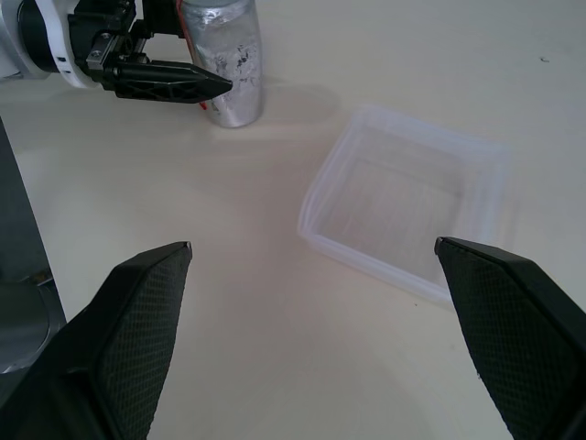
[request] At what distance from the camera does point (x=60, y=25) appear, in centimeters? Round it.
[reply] Approximately 22 centimeters.
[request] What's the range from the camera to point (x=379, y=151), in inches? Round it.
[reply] It's roughly 12 inches from the lens.
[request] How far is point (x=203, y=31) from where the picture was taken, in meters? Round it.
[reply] Point (x=203, y=31) sits about 0.23 meters away.
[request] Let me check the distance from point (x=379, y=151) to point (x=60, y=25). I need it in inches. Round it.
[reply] Around 9 inches, point to point.
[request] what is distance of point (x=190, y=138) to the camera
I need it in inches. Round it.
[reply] About 12 inches.
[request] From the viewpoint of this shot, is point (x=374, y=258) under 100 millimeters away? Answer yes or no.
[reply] No.
